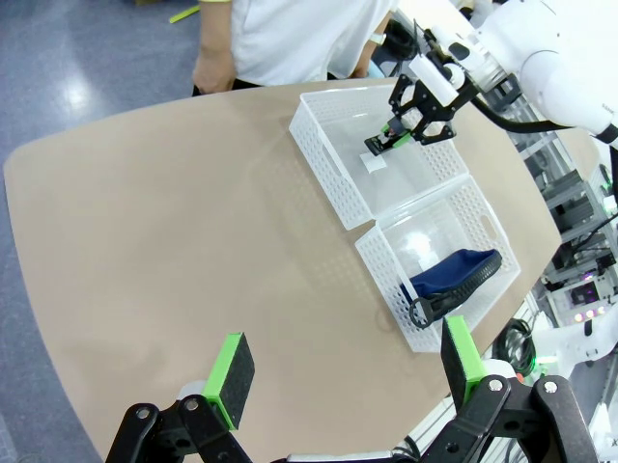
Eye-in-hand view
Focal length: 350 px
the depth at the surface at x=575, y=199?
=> 235.1 cm
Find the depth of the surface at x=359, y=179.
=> 57.6 cm
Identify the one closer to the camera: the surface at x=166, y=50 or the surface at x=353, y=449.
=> the surface at x=353, y=449
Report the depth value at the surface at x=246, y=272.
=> 43.6 cm
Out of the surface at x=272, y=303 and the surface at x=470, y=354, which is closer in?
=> the surface at x=470, y=354
